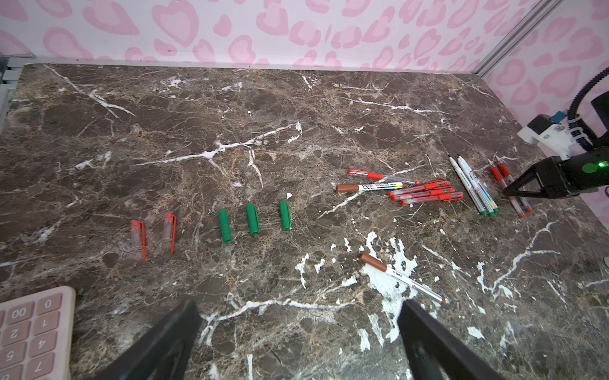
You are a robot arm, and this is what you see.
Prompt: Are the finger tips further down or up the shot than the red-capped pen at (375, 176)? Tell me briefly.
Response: In the shot, the finger tips appear further down.

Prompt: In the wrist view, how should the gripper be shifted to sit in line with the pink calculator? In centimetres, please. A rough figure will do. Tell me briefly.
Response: About 24cm to the left and 12cm down.

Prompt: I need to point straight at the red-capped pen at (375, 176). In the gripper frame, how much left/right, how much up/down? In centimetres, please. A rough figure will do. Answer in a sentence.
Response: It's 15cm to the right and 7cm down in the gripper's frame.

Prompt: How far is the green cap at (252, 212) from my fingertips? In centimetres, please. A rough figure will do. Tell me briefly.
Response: 22cm in a straight line.

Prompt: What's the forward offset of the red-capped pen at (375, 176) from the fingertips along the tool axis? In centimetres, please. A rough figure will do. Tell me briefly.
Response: The red-capped pen at (375, 176) is 30cm ahead.

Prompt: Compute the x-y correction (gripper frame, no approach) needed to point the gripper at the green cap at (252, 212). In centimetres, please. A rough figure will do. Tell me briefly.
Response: The gripper should go 6cm to the left and 8cm down.

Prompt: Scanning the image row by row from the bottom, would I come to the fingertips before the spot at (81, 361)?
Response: No.

